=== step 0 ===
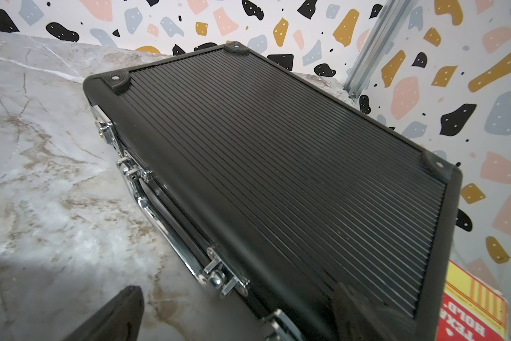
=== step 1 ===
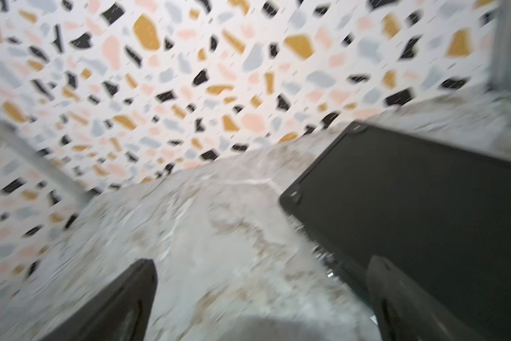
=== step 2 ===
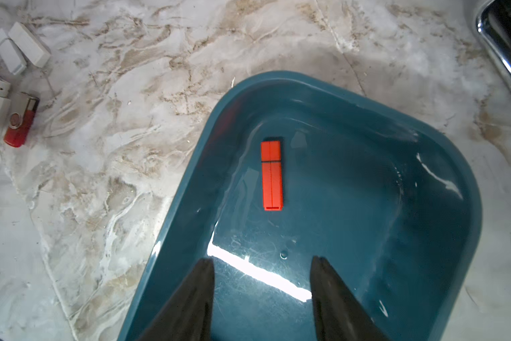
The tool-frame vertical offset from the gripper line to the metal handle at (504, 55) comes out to 7 cm up.
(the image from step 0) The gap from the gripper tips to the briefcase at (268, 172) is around 8 cm.
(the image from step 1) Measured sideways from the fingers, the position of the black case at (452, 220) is 19 cm right.
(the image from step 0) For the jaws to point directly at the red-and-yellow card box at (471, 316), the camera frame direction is down.
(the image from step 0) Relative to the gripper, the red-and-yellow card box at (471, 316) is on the right.
